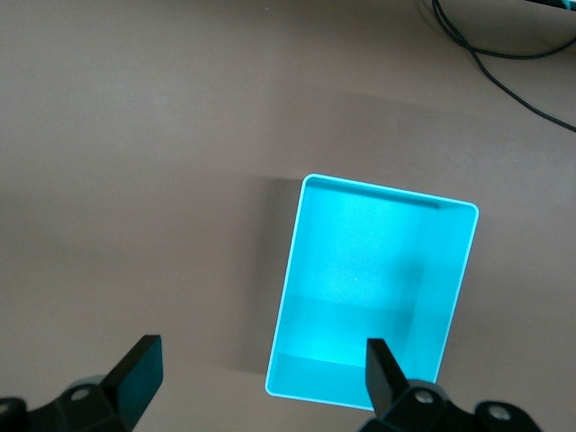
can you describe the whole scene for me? an empty bright blue rectangular bin sits on a plain greyish-beige surface, with two black gripper fingers reaching in from the bottom edge. a couple of thin black cables curve through the top right corner, next to a bit of something dark and blue at the very edge.
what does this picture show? it shows a robot gripper's view of an empty bright blue bin on a plain surface, with some black cables off to the side.
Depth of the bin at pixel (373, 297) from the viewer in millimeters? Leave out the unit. 584
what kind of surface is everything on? it's a plain, smooth greyish-beige surface.
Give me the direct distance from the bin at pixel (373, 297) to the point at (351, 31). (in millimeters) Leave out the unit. 426
